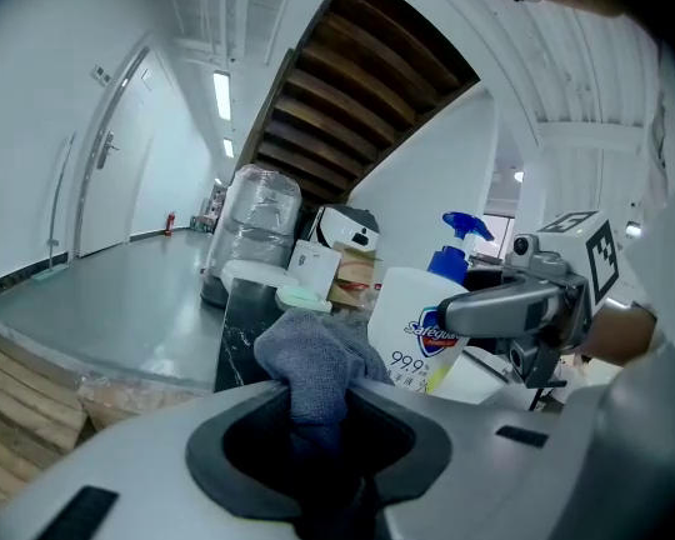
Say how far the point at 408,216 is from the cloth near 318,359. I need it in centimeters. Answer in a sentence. The segment joining the point at 408,216 and the cloth near 318,359 has a length of 174.6 cm.
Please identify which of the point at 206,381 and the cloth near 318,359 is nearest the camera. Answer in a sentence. Of the point at 206,381 and the cloth near 318,359, the camera is closer to the cloth near 318,359.
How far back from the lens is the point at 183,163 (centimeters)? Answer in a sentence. The point at 183,163 lies at roughly 252.7 cm from the camera.
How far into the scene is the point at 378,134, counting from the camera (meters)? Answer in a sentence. In this image, the depth of the point at 378,134 is roughly 1.665 m.
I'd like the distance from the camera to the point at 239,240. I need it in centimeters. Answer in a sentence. The distance from the camera to the point at 239,240 is 121.5 cm.
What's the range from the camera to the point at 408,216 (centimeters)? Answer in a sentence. Along the camera's viewing axis, the point at 408,216 is 162.9 cm out.
